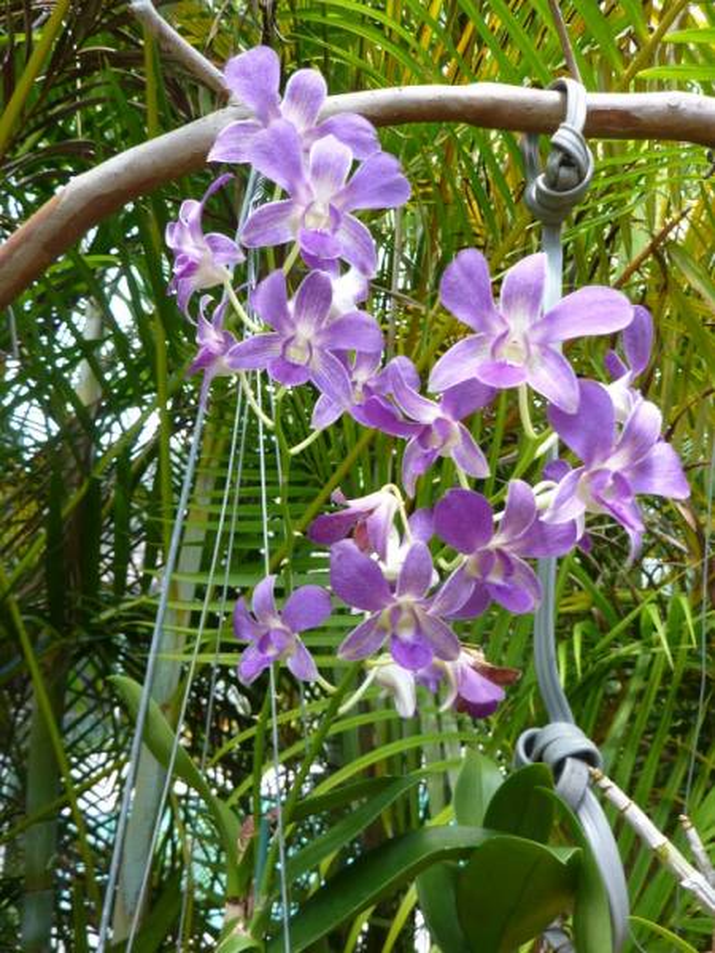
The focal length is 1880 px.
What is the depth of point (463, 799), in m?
0.839
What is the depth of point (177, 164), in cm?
78.9
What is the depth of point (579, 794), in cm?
67.3
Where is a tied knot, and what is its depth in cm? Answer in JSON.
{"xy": [560, 162], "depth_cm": 72.2}
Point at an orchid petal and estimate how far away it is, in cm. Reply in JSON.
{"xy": [583, 315], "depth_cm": 64.0}
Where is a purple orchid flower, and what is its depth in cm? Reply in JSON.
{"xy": [520, 327], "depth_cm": 64.5}
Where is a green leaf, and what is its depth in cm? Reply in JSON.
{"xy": [375, 880], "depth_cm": 77.4}
